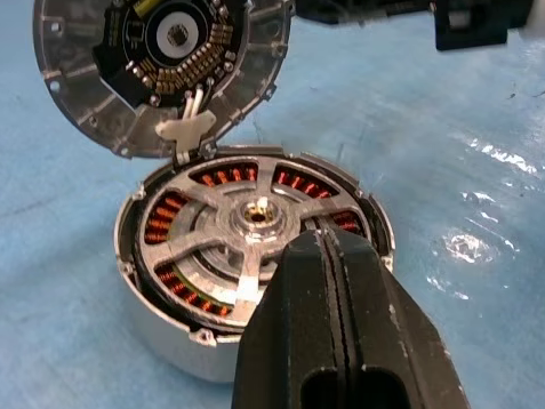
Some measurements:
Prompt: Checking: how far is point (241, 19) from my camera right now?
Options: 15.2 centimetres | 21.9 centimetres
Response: 15.2 centimetres

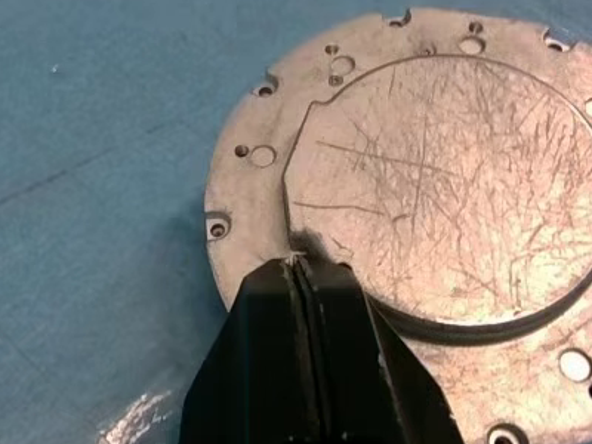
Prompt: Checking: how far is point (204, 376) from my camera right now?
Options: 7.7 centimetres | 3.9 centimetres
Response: 7.7 centimetres

